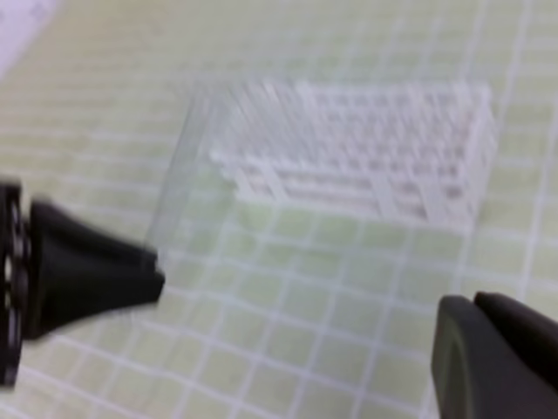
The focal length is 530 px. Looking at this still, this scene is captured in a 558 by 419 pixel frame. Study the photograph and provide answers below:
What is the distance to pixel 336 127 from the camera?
495 mm

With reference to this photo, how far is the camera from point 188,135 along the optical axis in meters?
0.670

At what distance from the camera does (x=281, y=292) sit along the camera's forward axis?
1.587ft

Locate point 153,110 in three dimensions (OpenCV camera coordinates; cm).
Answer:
(-16.0, -15.7, 73.5)

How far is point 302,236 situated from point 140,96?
388 millimetres

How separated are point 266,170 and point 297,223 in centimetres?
6.4

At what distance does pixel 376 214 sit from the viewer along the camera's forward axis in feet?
1.587

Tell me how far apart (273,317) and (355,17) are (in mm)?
424

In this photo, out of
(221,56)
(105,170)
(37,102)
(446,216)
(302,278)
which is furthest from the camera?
(37,102)

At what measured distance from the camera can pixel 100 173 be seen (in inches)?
27.32

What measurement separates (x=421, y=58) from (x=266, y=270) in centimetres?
30.1

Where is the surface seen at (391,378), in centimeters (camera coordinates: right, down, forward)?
(9.2, 11.7, 40.4)

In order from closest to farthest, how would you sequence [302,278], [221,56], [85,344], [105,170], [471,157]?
[471,157]
[302,278]
[85,344]
[105,170]
[221,56]

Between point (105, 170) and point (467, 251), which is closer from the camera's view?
point (467, 251)

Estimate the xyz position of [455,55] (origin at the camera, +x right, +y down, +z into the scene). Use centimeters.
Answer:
(20.2, -18.3, 58.1)

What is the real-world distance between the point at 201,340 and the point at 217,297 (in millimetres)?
45

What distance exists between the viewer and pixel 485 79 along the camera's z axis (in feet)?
1.788

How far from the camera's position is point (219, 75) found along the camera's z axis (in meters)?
0.726

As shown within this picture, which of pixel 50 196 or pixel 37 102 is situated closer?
pixel 50 196

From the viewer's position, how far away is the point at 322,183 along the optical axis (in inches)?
19.24

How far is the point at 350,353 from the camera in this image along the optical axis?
427mm

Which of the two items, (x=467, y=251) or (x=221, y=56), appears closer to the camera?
(x=467, y=251)

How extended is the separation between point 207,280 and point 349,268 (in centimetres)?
14.2
